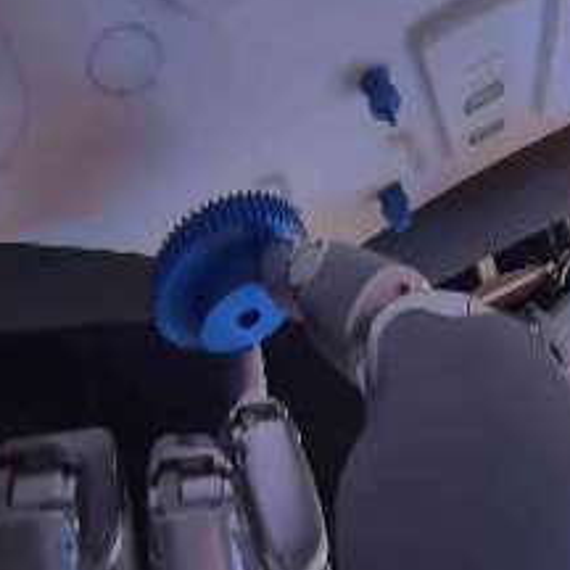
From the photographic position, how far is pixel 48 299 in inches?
7.89

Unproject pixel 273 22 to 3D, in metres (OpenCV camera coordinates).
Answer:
(-0.006, -0.073, 0.115)

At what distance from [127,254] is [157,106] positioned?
0.096 meters

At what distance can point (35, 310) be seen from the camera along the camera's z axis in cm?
20.1

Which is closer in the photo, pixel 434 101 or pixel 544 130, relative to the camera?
pixel 434 101

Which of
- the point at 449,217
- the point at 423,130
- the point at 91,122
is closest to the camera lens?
the point at 91,122

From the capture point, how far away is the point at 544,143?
0.249 m

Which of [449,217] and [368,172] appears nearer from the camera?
[368,172]

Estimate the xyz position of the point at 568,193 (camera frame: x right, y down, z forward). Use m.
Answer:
(0.376, -0.125, 0.392)

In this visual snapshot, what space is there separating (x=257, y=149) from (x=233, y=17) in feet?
0.214

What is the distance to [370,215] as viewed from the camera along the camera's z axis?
0.283 m

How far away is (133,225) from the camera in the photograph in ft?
0.588

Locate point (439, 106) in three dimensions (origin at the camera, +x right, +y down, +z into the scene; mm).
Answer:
(76, -79, 172)

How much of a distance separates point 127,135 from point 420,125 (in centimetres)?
15.2

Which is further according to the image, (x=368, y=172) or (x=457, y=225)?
(x=457, y=225)

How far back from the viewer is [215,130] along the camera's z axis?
15.1cm

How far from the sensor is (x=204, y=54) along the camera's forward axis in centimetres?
11.7

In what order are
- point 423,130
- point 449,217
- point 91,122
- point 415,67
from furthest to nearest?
point 449,217 > point 423,130 > point 415,67 > point 91,122

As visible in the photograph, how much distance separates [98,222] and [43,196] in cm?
3.4

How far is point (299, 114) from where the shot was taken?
16.2 centimetres

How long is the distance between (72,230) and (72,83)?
0.071 meters

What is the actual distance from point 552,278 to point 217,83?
1578 millimetres

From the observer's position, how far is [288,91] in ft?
0.481
